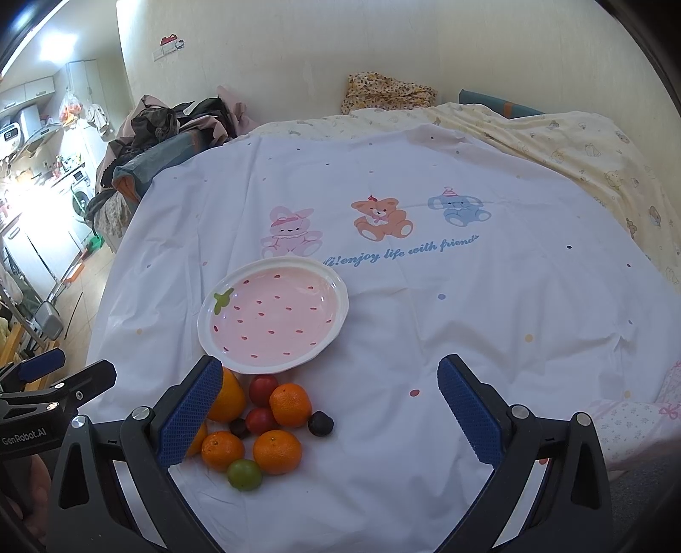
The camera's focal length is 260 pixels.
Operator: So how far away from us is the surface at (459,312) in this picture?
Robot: 29.1 cm
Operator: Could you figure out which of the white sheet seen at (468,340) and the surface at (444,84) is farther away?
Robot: the surface at (444,84)
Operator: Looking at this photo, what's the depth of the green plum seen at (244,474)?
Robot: 17.0 cm
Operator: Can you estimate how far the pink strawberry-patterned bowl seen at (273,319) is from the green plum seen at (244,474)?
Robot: 20.3 cm
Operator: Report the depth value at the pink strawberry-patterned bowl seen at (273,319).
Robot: 33.7 cm
